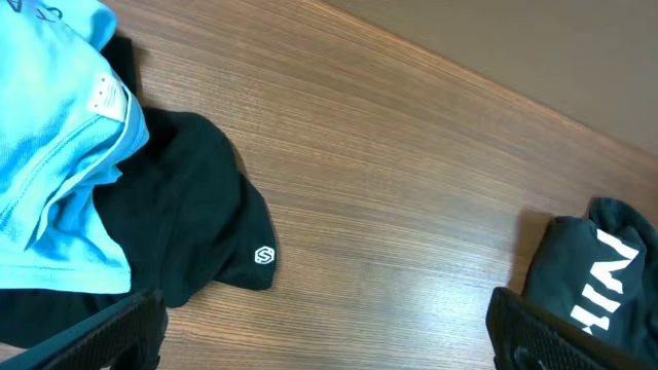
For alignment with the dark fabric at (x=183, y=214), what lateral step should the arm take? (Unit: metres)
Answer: 0.121 metres to the left
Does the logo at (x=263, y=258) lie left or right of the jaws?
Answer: Left
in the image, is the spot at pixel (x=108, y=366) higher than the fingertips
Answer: No
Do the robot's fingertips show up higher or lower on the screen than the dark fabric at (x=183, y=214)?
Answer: Lower
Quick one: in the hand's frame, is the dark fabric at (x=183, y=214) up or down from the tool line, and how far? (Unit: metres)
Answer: 0.071 metres down
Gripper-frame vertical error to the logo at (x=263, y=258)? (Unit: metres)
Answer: 0.125 metres down
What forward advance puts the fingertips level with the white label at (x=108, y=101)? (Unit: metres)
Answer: 0.152 metres
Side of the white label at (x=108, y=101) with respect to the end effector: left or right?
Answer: Left
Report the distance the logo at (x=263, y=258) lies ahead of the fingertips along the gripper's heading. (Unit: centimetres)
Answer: 17.8 centimetres
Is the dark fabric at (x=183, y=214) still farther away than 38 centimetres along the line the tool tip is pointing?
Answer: No
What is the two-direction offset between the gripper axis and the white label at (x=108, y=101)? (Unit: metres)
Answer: 0.147 metres to the left / 0.026 metres up
